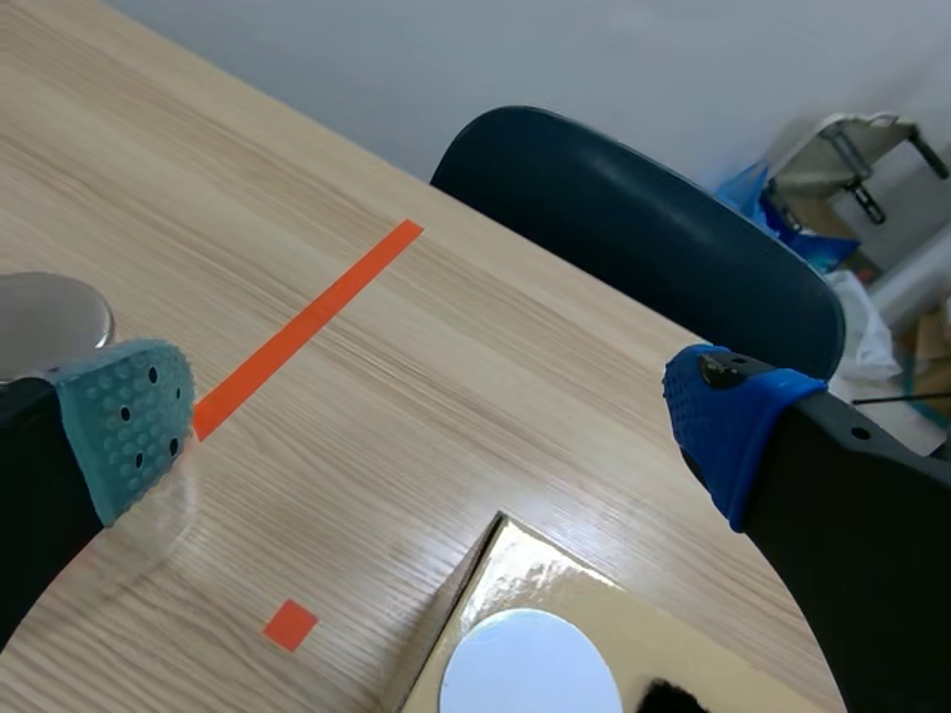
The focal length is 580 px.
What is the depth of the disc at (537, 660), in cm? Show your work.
Actual size ≈ 6.0 cm
Opposite edges: (450, 660), (602, 660)
Apparent size = 602 − 450 = 152 px
Distance = focal length × actual size ÷ apparent size = 580 × 6.0 ÷ 152 = 22.9 cm
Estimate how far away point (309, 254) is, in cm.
46.3
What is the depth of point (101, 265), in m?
0.397
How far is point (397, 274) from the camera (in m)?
0.478
